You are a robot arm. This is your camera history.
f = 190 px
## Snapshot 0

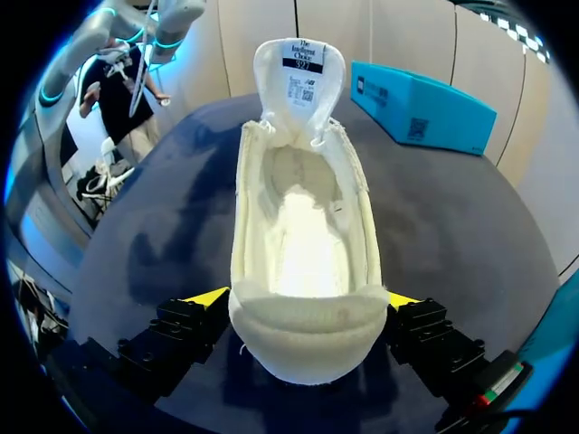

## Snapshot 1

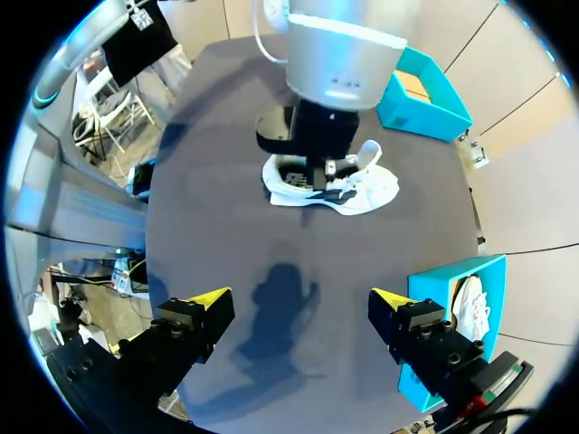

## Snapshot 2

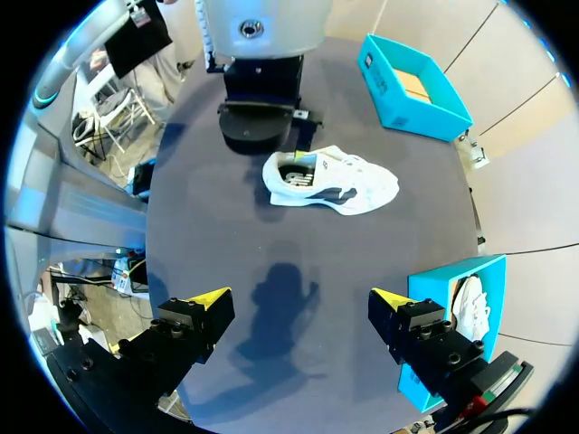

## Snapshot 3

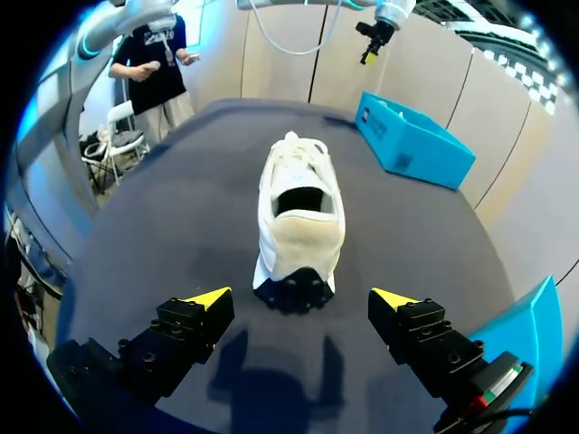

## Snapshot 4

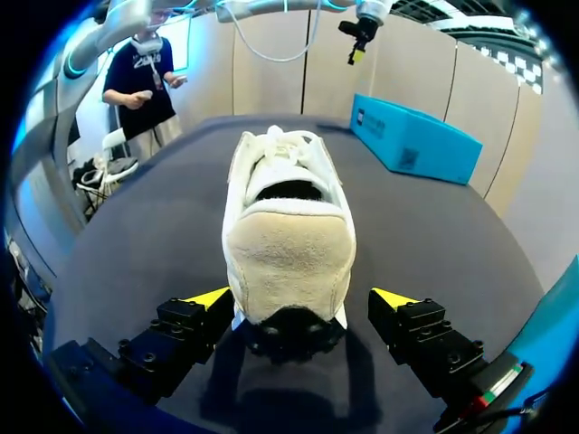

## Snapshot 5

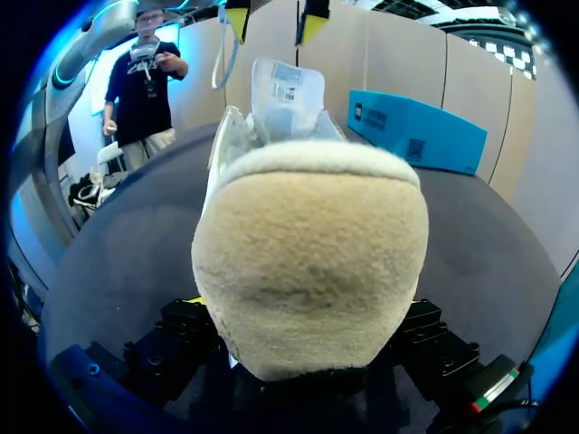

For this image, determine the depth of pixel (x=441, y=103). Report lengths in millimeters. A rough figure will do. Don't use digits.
one thousand two hundred thirty-three millimetres
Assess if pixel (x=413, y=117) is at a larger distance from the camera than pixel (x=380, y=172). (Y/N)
Y
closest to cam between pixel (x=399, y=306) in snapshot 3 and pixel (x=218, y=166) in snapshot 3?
pixel (x=399, y=306) in snapshot 3
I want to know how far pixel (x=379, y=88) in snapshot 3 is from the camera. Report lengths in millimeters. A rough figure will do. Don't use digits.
one thousand three hundred sixty-two millimetres
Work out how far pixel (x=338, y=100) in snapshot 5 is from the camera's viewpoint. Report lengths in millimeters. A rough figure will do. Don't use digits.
one thousand four hundred fourteen millimetres
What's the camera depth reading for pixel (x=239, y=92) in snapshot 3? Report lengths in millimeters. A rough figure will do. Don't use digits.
one thousand five hundred seventy-four millimetres
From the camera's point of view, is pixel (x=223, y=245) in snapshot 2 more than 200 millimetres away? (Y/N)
Y
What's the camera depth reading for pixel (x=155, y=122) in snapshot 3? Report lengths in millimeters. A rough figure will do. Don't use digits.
seven hundred thirty-five millimetres
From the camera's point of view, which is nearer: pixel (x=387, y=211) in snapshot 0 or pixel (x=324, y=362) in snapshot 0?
pixel (x=324, y=362) in snapshot 0
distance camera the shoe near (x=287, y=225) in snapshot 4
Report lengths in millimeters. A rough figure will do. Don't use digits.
sixty-seven millimetres
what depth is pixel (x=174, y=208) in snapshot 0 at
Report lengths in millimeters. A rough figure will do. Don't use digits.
two hundred thirty-four millimetres
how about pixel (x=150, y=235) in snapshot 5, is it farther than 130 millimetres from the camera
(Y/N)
Y
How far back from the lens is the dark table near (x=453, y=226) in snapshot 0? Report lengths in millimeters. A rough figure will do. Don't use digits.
one hundred eighty-eight millimetres
